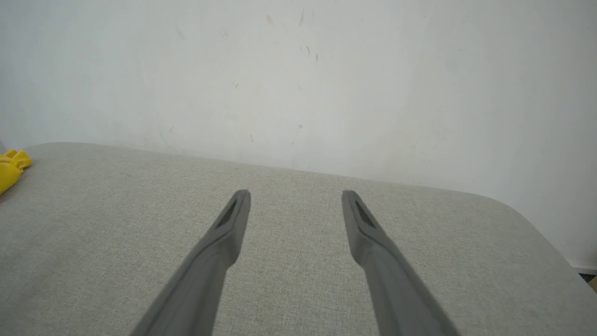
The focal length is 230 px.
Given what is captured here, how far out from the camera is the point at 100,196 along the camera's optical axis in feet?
1.110

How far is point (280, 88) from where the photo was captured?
20.56 inches

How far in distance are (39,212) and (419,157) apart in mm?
703

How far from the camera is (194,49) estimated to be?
1.669 ft

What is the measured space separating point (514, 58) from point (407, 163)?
283 mm

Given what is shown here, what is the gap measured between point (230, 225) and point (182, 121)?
2.016 ft

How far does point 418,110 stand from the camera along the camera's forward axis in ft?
1.624

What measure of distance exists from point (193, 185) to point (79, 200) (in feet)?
0.520

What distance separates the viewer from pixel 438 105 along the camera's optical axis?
0.481 m

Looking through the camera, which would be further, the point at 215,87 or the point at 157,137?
the point at 157,137

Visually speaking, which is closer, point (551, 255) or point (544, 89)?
point (551, 255)

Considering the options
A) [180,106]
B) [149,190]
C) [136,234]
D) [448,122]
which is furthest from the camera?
[180,106]

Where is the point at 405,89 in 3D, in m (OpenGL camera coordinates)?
(0.227, 0.163, -0.477)

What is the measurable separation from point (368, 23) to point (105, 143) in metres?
0.807

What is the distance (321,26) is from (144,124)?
21.17 inches

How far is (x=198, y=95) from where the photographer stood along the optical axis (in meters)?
0.567

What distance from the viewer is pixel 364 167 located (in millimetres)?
591

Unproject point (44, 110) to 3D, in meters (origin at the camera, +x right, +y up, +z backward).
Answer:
(-0.789, 0.179, -0.680)

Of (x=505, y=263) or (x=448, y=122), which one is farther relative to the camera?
(x=448, y=122)

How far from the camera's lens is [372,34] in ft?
1.426

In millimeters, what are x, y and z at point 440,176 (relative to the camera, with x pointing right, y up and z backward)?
(356, -23, -568)

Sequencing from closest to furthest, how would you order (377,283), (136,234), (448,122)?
(377,283) < (136,234) < (448,122)

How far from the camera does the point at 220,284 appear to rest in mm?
75
